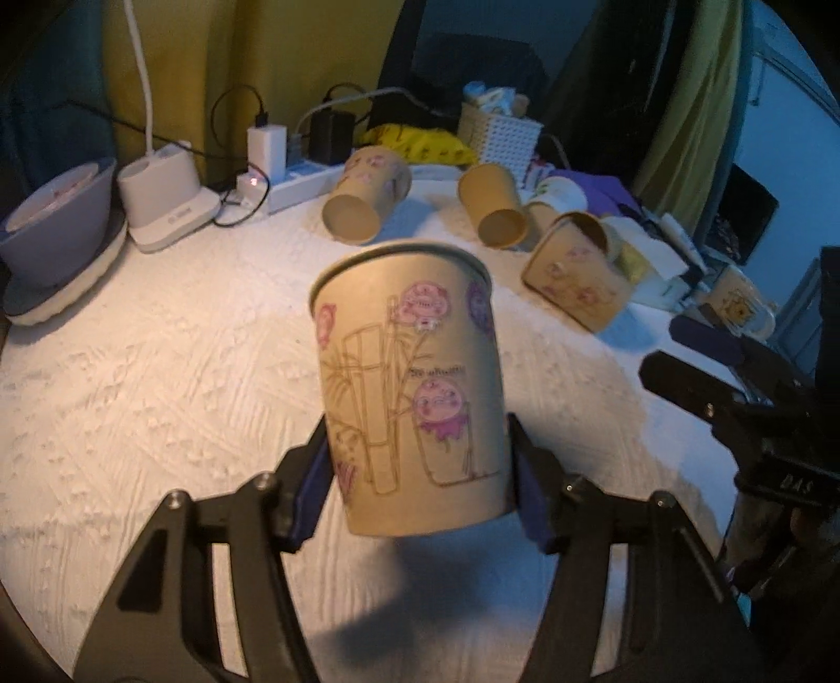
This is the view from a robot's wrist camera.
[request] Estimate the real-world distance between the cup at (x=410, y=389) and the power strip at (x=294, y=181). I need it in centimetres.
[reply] approximately 30.0 centimetres
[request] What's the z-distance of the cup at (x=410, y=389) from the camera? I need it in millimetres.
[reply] approximately 84 millimetres
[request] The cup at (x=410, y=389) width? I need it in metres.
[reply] approximately 0.055 metres
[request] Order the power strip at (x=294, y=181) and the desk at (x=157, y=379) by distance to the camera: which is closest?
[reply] the desk
